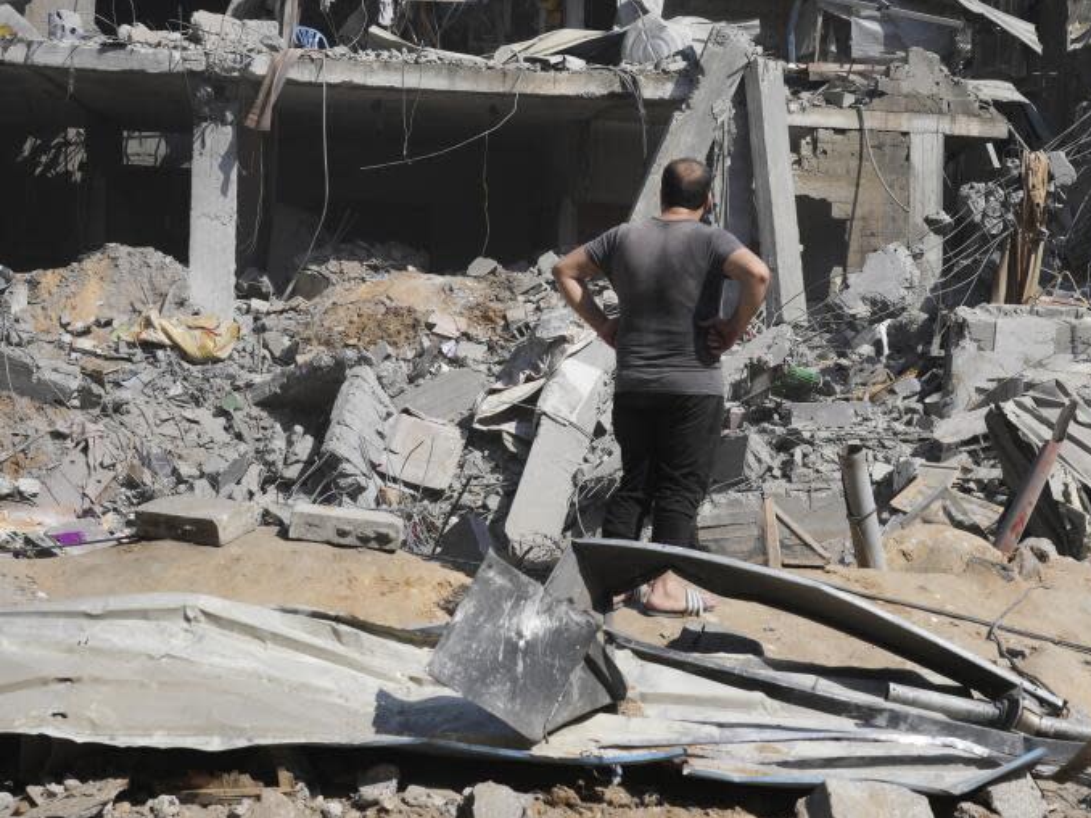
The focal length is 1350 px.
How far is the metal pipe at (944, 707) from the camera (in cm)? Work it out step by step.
Edges: (886, 693), (1003, 716)
Physical span ≈ 31.2 cm
Span in pixels = √((1003 - 886)² + (716 - 693)²) = 119 px
Depth = focal length · physical span / span in pixels = 1350 · 31.2 / 119 = 353.9 cm
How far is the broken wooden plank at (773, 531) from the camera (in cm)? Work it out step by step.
Edges: (768, 494), (773, 568)
Physical span ≈ 30.5 cm
Span in pixels = √((773 - 768)² + (568 - 494)²) = 74 px
Depth = focal length · physical span / span in pixels = 1350 · 30.5 / 74 = 556.4 cm
